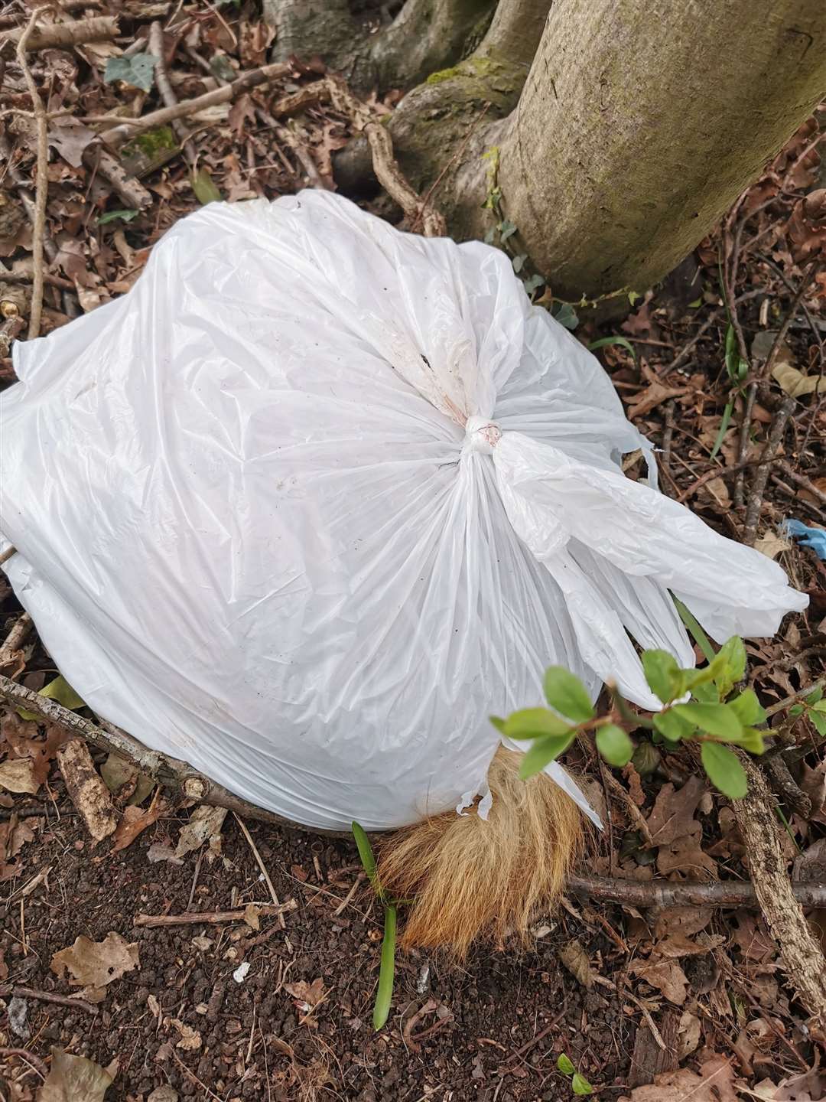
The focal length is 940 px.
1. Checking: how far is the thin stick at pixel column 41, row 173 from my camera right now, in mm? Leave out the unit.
753
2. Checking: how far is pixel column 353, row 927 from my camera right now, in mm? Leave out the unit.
599
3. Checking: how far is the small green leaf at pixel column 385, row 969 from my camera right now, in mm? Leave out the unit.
575
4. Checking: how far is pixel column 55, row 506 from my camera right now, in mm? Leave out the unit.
581
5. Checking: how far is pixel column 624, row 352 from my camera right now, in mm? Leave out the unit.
789
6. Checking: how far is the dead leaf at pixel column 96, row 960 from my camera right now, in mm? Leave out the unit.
575
